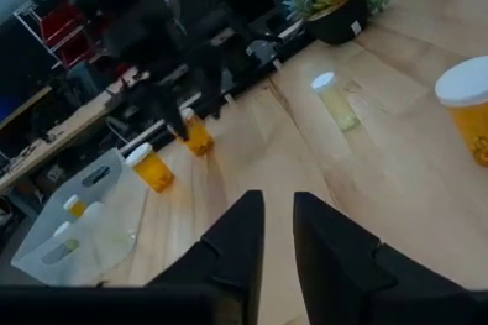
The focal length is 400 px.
How much further along its pointing direction must the tool tip go to reach the level of the wide white cap at (324, 82)?
Approximately 30.6 centimetres
How big is the sideways gap from the hand to the wide white cap at (324, 82), and which way?
Right by 6.5 centimetres
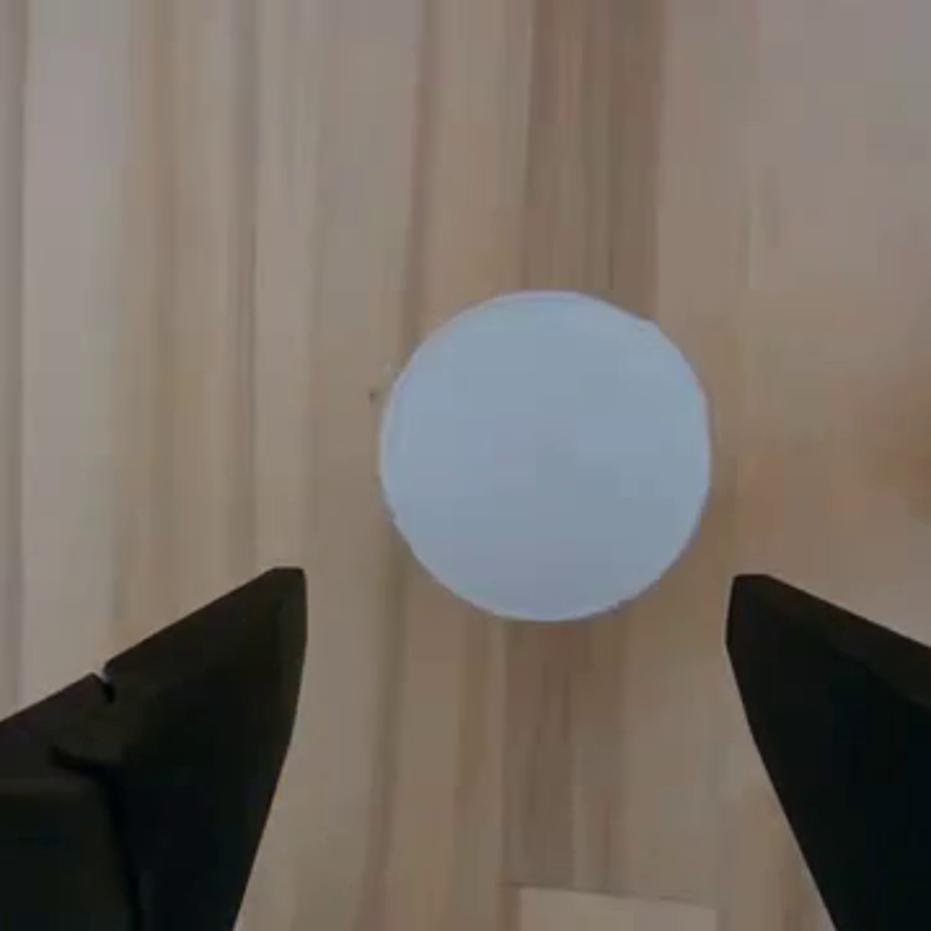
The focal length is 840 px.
How much further along its pointing direction must the tool tip go to reach the level of the white cap at (546, 425)?
Approximately 1.1 centimetres
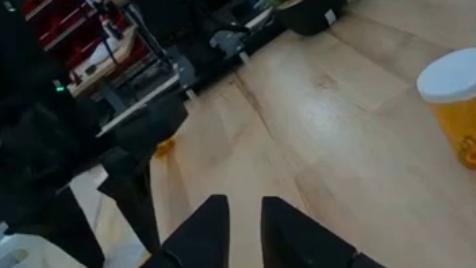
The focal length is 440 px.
How much further along its pointing direction must the tool tip go to reach the level of the white cap at (457, 77)?
Approximately 15.6 centimetres
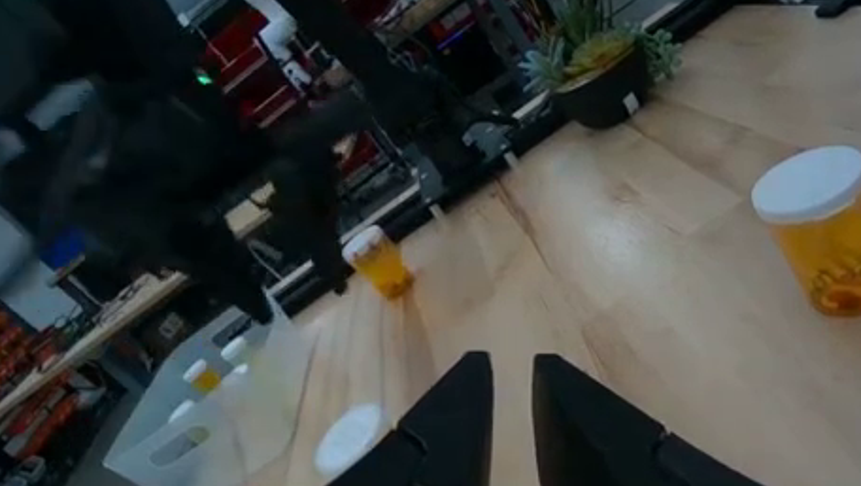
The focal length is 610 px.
How much further along its pointing direction must the tool tip go to reach the level of the wide white cap at (346, 441)?
Approximately 29.3 centimetres
